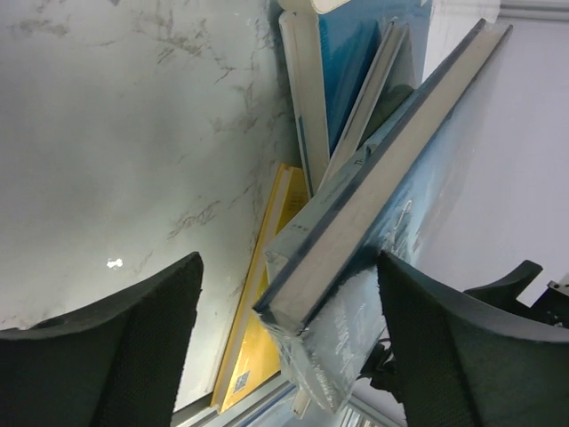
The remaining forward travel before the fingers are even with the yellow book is 1.3 cm.
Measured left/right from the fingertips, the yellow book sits 3.3 cm left.
